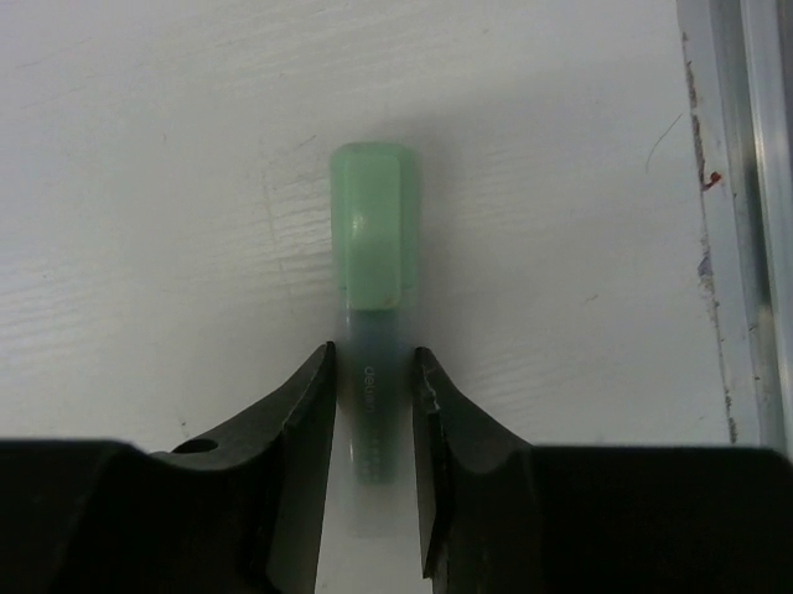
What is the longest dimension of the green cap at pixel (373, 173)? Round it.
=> Roughly 4 centimetres
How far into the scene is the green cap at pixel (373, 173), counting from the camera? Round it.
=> Roughly 13 centimetres
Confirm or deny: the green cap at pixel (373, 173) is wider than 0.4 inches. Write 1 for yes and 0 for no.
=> 1
